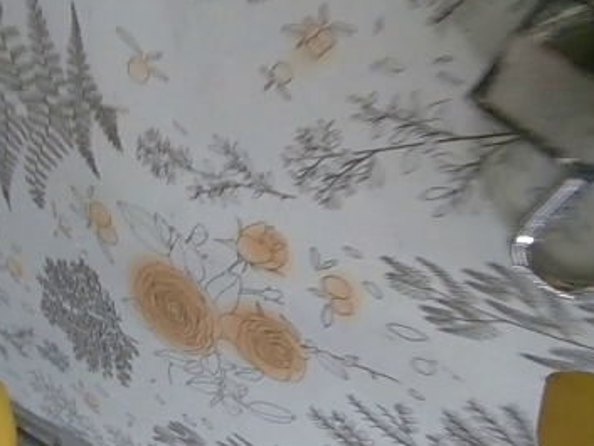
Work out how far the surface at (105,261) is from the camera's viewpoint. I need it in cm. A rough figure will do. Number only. 25
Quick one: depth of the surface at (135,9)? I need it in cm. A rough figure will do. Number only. 18
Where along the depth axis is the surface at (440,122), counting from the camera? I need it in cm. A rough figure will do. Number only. 15
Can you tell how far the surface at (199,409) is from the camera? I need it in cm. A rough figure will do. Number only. 26
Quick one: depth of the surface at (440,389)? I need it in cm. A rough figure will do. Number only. 19
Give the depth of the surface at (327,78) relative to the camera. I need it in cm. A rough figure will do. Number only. 16
